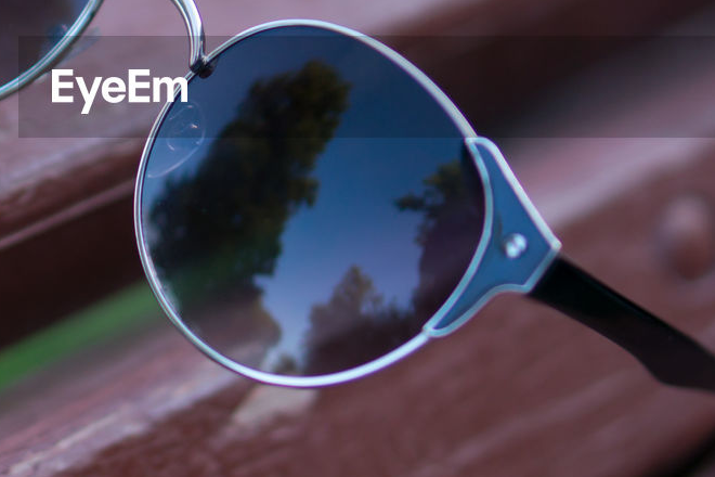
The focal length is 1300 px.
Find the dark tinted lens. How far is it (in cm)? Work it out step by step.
Pixel: (310, 204)
Edge pixels: (262, 370), (356, 40)
Size in pixels = sqrt((356 - 262)^2 + (370 - 40)^2) = 343 px
True size: about 5.0 cm
Distance from the camera = focal length * true size / size in pixels = 1300 * 5.0 / 343 = 19.0 cm
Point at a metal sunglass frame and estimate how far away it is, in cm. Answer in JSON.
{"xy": [507, 204], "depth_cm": 18.0}
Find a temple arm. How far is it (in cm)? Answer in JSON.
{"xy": [637, 332], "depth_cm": 17.9}
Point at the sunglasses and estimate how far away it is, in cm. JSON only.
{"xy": [236, 156], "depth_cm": 19.3}
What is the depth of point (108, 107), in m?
0.209
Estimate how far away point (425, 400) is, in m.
0.198
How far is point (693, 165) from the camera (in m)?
0.216
